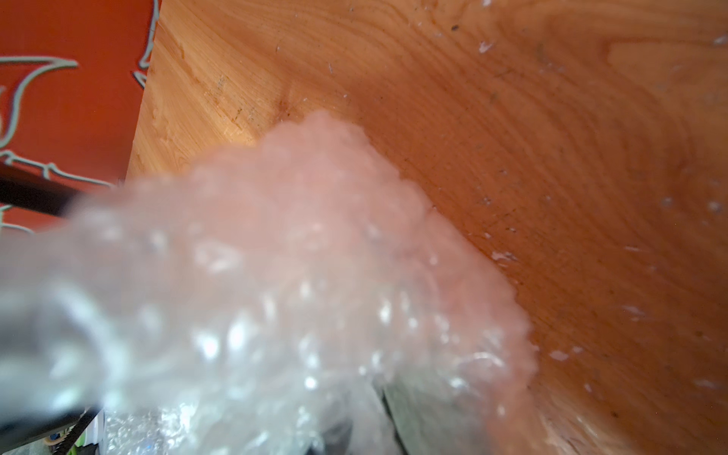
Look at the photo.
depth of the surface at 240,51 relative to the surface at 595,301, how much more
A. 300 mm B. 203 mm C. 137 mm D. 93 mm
C
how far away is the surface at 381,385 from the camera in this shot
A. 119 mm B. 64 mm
B
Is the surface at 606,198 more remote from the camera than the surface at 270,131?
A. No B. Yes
A
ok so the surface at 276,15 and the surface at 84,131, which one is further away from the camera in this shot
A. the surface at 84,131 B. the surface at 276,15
A
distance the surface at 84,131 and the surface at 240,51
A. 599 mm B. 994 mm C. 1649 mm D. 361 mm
D
